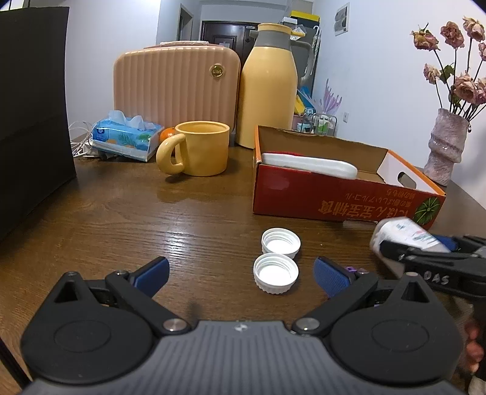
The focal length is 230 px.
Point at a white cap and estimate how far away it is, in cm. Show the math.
Position in the image: (275, 272)
Edge pixels: (253, 270), (297, 277)
Size in the image = √((297 - 253)² + (277 - 270)²) = 45 px
Physical size ≈ 4.0 cm
Distance from the camera = focal length · physical size / size in the image = 230 · 4.0 / 45 = 20.4 cm
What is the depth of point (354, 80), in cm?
153.2
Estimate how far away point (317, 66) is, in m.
2.460
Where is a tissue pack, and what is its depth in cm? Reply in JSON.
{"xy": [125, 140], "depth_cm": 38.5}
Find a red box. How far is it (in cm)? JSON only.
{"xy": [282, 191], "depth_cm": 27.4}
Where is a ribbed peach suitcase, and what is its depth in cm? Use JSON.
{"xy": [167, 84], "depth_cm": 43.9}
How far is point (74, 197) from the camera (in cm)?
29.0
